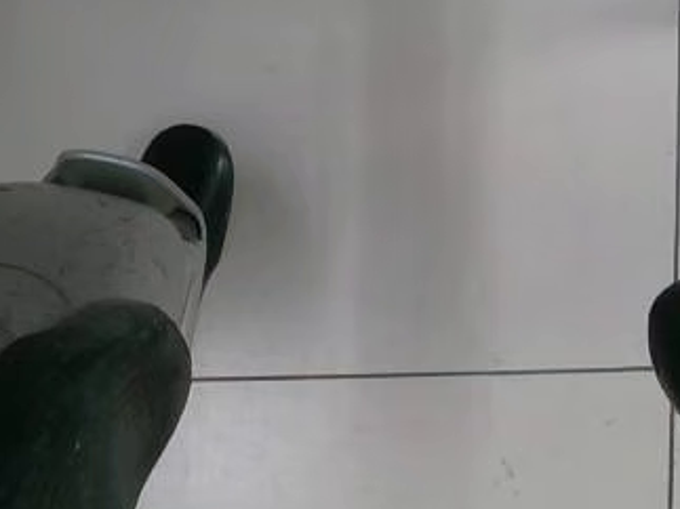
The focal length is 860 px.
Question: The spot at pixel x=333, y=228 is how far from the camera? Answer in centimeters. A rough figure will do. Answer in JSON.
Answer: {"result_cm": 61}

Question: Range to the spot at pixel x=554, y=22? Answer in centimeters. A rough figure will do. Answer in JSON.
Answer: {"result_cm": 59}

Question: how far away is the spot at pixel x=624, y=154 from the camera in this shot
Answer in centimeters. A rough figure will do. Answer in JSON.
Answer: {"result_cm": 61}

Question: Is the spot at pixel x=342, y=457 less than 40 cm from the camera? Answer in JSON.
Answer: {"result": false}

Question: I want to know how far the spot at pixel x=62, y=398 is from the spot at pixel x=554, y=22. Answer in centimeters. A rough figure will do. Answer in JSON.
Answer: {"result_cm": 58}

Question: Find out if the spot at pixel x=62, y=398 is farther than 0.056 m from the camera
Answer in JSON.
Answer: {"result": true}

